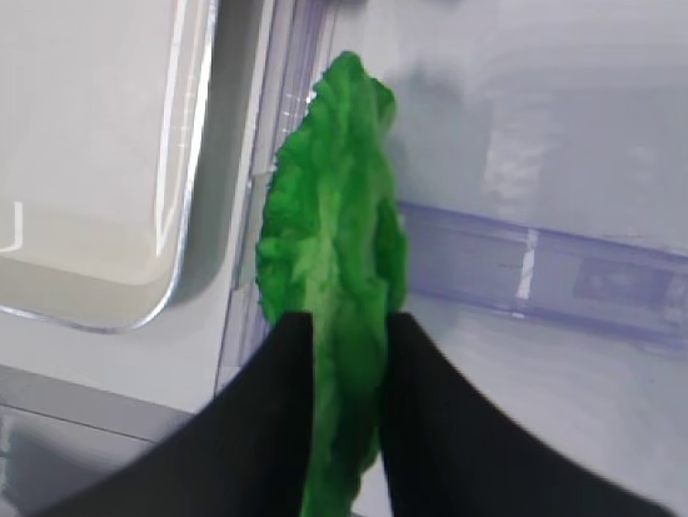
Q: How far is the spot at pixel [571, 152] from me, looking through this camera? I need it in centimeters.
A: 21.0
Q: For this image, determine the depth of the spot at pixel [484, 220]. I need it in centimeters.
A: 21.9
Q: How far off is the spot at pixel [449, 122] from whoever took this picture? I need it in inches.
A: 8.4
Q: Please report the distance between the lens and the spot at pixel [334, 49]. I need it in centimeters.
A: 21.3
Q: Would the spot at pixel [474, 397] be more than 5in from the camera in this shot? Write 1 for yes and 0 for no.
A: 0
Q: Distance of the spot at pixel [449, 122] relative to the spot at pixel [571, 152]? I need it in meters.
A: 0.043
